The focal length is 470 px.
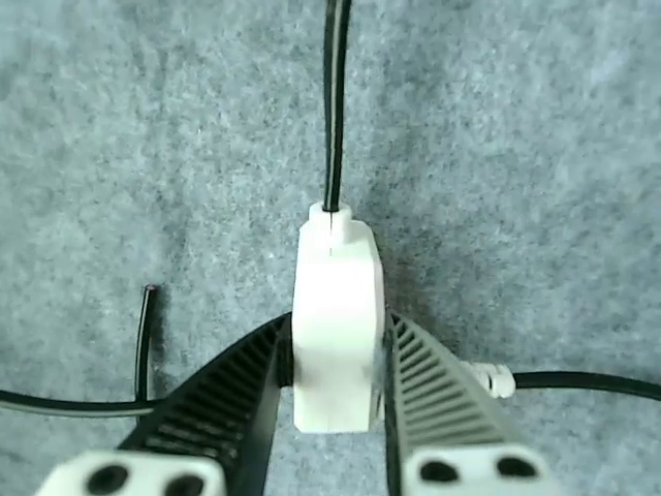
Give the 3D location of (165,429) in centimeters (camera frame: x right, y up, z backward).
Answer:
(-2.9, -3.2, -8.4)

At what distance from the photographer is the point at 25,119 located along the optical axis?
0.407 ft

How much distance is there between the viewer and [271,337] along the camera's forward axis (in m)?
0.116

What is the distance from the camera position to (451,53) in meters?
0.107

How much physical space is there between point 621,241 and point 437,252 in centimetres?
4.6

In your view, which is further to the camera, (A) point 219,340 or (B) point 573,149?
(A) point 219,340

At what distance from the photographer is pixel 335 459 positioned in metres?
0.160

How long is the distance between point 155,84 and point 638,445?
17.5 centimetres

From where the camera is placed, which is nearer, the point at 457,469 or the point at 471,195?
the point at 457,469

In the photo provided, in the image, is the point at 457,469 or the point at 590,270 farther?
the point at 590,270

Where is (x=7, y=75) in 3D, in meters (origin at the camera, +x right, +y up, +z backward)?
(-0.083, 0.045, -0.120)

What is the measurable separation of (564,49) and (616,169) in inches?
1.25

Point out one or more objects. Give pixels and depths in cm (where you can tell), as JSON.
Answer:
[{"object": "black cord", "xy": [333, 102]}, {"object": "white connector block", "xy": [333, 296], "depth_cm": 11.0}]

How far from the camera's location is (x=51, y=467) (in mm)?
179

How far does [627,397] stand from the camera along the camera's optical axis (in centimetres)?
13.8

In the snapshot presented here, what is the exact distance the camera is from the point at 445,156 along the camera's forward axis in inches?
4.56

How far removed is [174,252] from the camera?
13.5 centimetres

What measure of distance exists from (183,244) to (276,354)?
0.150 feet
